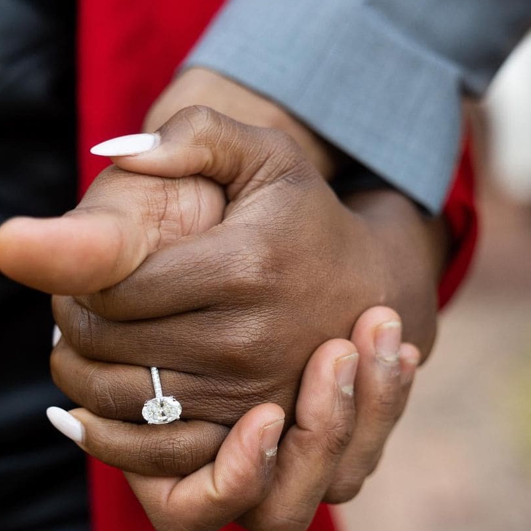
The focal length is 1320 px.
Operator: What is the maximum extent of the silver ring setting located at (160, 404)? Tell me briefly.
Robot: Looks like 0.7 inches.
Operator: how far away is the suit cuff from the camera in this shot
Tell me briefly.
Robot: 19.0 inches or so.
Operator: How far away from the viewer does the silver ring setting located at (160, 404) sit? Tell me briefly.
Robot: Approximately 16.4 inches.
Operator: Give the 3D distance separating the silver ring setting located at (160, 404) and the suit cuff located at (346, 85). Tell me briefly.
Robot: Around 5.8 inches, point to point.
